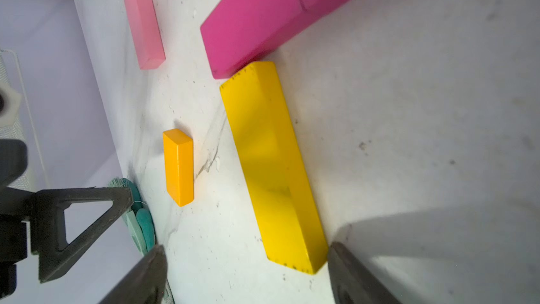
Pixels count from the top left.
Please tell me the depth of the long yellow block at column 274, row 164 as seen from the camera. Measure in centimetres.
I'd estimate 10.0 centimetres.
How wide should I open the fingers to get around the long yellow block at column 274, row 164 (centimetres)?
Approximately 3.2 centimetres.
